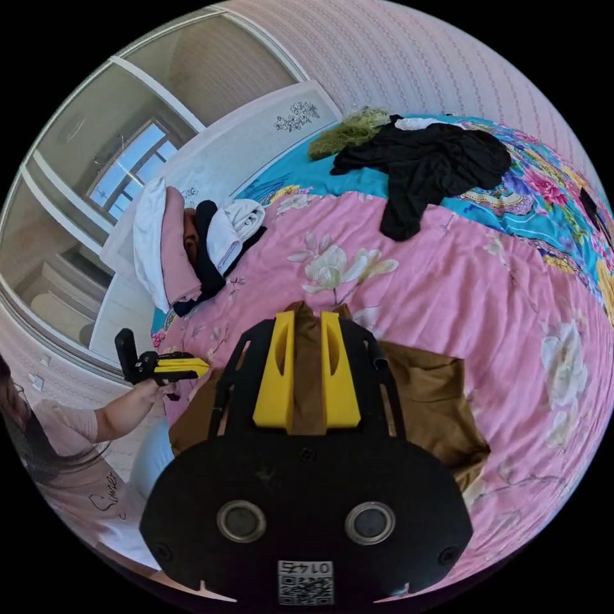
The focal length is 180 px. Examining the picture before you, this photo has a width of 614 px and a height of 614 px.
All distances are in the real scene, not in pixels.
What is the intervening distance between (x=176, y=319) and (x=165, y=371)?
1.358 feet

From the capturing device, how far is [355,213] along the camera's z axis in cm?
35.0

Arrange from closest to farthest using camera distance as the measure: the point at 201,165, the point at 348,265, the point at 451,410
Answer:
the point at 451,410, the point at 348,265, the point at 201,165

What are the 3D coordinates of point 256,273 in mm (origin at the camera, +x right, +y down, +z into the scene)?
(-125, -97, 429)

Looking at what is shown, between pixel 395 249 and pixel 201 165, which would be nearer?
pixel 395 249

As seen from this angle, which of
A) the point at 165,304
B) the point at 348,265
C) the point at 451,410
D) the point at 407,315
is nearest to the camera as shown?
the point at 451,410

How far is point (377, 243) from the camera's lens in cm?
28.7

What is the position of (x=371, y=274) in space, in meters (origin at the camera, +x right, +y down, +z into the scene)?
(0.103, -0.060, 0.267)

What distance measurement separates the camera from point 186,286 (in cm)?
39.6

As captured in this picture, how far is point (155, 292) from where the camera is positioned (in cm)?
41.2

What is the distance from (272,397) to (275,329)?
1.65 inches

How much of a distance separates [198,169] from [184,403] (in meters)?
1.176

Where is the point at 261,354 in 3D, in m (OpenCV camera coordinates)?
(-0.022, 0.020, 0.085)

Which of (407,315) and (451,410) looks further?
(407,315)

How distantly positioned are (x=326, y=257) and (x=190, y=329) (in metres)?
0.462

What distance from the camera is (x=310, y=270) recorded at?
0.340 metres

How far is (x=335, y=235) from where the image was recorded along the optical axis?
34.4 cm

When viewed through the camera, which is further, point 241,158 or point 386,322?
point 241,158

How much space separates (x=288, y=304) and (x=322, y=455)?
0.979ft

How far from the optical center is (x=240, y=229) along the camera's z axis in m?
0.468

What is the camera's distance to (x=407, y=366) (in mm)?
186

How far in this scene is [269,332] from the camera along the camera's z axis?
3.83 inches

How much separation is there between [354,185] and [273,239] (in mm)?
277
